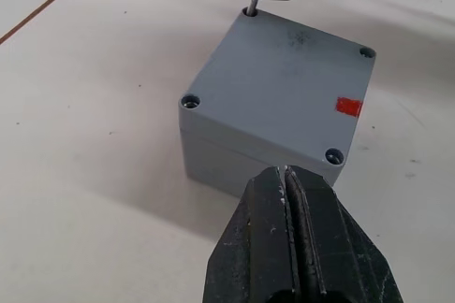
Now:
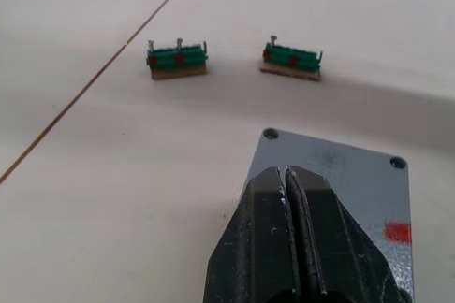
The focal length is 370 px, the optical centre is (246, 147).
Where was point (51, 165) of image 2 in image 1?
[49, 34]
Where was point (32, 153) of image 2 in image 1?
[32, 21]
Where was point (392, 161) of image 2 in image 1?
[362, 51]
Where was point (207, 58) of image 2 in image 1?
out of view
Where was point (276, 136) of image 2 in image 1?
[254, 14]
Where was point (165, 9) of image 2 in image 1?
out of view
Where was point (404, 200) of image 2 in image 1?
[363, 83]
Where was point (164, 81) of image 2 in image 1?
out of view
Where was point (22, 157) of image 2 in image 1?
[22, 23]
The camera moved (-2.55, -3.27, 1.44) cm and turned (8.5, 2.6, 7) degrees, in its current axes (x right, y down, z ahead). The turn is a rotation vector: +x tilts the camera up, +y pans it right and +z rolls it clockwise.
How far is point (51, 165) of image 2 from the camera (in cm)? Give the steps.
In image 1: (49, 34)
Lens distortion: small
Without the rotation = (49, 34) rotated by (-8.5, -2.6, -7) degrees = (24, 115)
Shift in y = 115 − 165 = -50 px
Pixels from centre = 115 − 147 = -32 px
Depth = (focal length × move down − pixels from centre × move ahead) / shift = (370 × (-3.27) − (-32) × 1.44) / (-50) = (-1209.9 − (-46.08)) / (-50) = -1163.82 / (-50) = 23.3 cm
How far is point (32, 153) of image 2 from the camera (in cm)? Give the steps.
In image 1: (32, 21)
Lens distortion: small
Without the rotation = (32, 21) rotated by (-8.5, -2.6, -7) degrees = (6, 104)
Shift in y = 104 − 153 = -49 px
Pixels from centre = 104 − 147 = -43 px
Depth = (focal length × move down − pixels from centre × move ahead) / shift = (370 × (-3.27) − (-43) × 1.44) / (-49) = (-1209.9 − (-61.92)) / (-49) = -1147.98 / (-49) = 23.4 cm
